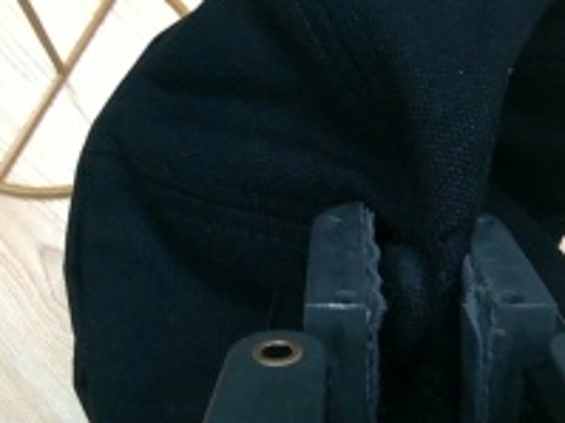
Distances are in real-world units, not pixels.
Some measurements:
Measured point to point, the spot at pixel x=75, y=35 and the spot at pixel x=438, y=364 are 0.348 metres apart.
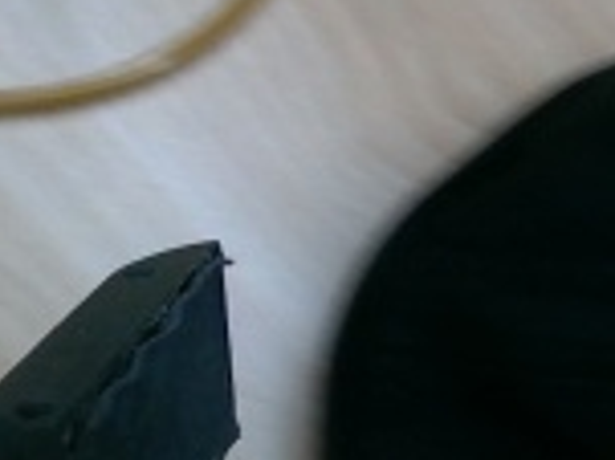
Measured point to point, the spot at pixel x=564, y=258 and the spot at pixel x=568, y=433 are 0.044 metres apart.
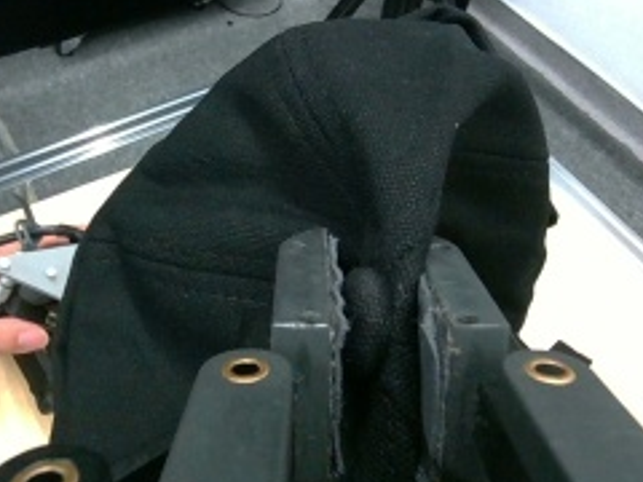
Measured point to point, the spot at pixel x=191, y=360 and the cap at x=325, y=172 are 0.063 metres apart.
